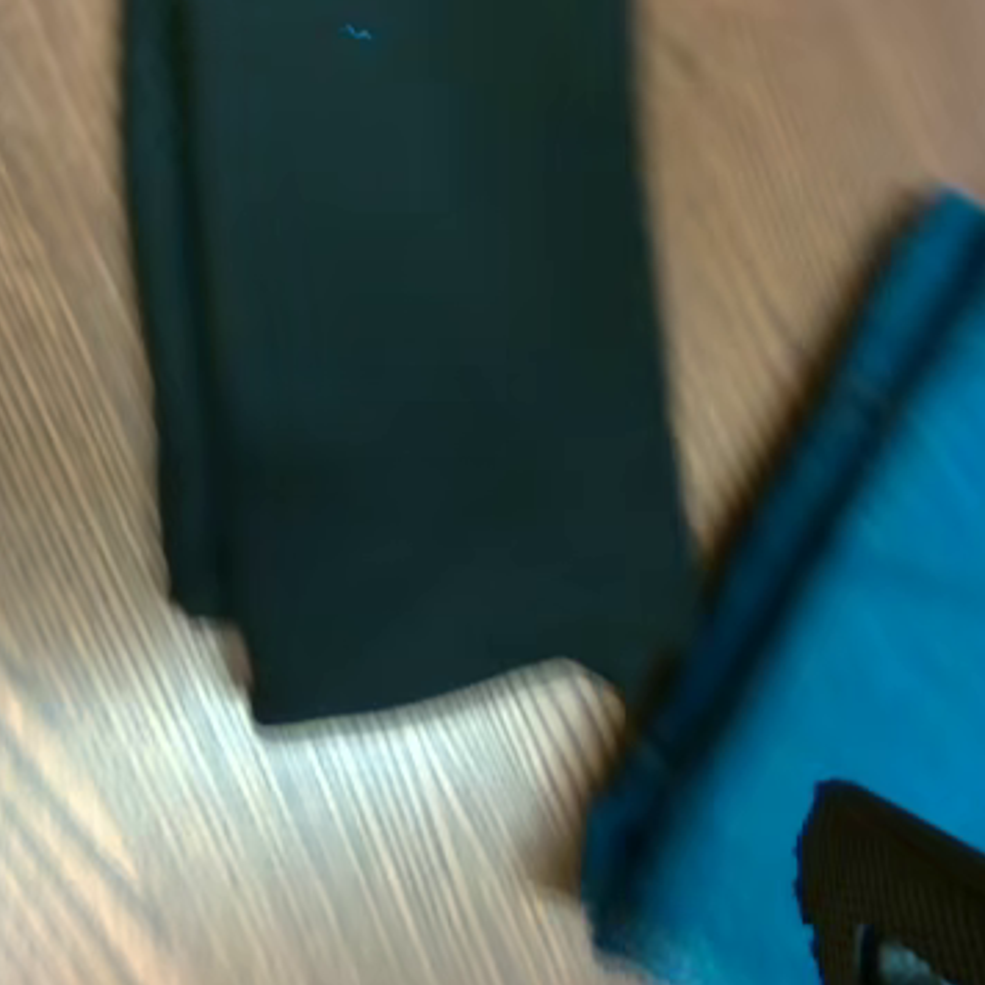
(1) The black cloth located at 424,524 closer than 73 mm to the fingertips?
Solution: no
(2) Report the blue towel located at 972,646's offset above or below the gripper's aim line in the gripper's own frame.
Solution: 0.095 m down
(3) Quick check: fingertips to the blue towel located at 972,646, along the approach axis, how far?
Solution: ~0.162 m
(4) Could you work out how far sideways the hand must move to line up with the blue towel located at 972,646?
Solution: 0.193 m to the right
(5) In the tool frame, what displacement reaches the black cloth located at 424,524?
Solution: 0.017 m to the right, then 0.042 m down, then 0.144 m forward
